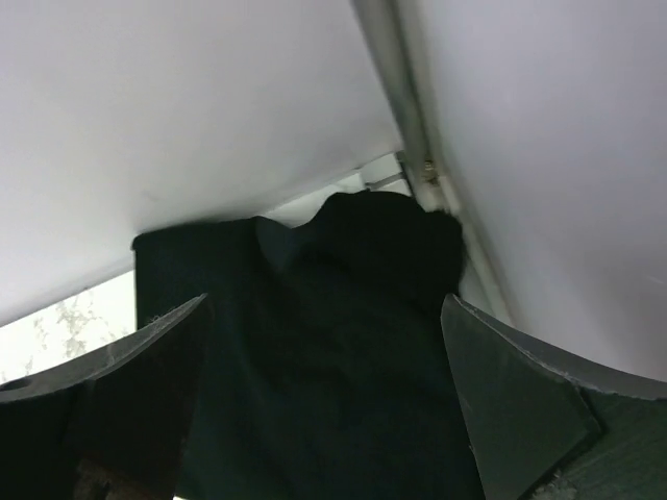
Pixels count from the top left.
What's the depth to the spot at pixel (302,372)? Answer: 13.0 inches
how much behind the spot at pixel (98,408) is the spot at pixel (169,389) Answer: 1.3 inches
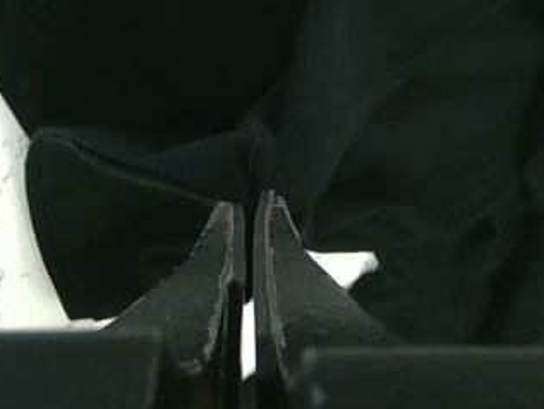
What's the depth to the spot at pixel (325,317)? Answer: 3.3 inches
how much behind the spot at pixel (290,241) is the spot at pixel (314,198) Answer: 9.4 inches
